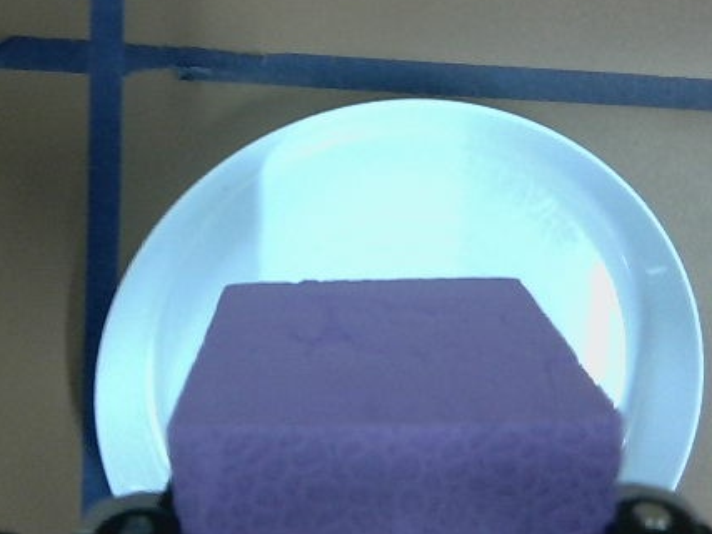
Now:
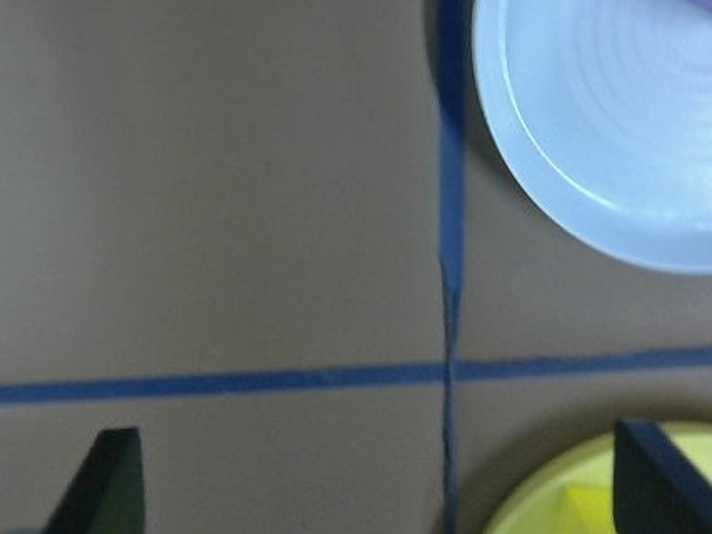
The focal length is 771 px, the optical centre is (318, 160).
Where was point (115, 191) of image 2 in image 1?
out of view
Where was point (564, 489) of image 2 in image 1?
out of view
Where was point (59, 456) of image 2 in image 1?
out of view
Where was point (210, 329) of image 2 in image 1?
out of view
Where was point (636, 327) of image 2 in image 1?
out of view
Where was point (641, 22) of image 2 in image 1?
hidden
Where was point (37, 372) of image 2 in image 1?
out of view
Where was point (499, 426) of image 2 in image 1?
out of view
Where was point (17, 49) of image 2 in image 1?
out of view
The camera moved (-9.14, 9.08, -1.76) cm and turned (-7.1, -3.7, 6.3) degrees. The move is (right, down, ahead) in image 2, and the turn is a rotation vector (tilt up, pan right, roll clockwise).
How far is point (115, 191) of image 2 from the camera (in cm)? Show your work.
Match in image 1: out of view, so can't triangulate
Depth by eye ≈ 30.3 cm
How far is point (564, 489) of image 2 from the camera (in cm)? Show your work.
Match in image 1: out of view, so can't triangulate
Depth by eye ≈ 34.2 cm
